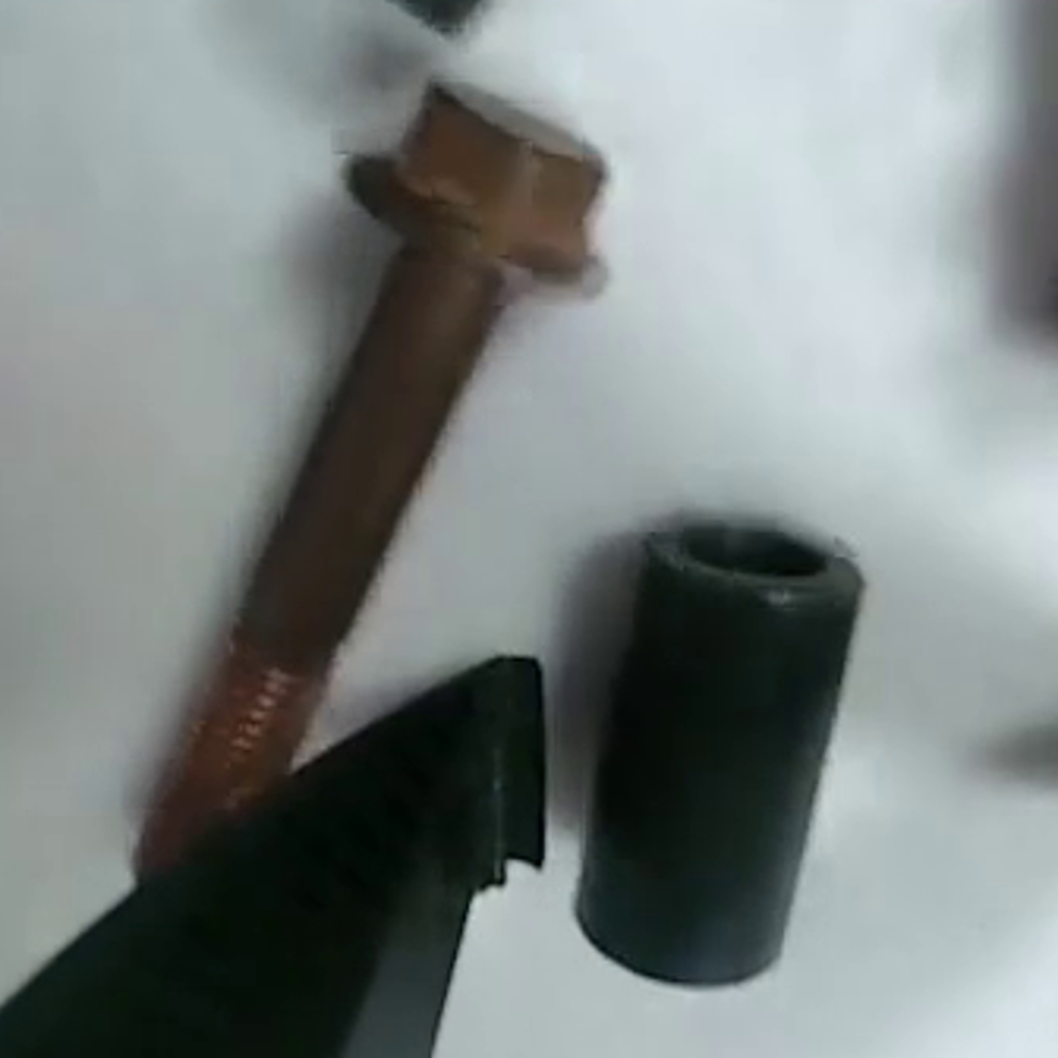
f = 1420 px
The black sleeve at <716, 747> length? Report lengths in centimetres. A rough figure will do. About 4 centimetres, I think.
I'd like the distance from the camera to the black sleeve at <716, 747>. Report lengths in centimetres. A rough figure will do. Its depth is about 11 centimetres.
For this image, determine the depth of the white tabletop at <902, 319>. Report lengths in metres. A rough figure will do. About 0.11 metres.
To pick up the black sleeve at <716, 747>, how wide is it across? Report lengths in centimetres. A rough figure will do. Around 2 centimetres, I'd say.
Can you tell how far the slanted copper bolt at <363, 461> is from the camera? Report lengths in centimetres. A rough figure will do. That's 11 centimetres.
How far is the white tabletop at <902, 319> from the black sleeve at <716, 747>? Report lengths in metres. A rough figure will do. Around 0.04 metres.
